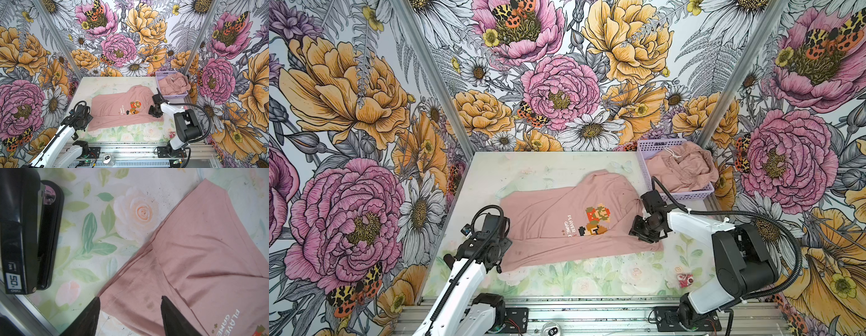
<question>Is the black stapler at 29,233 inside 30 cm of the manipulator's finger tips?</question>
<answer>Yes.</answer>
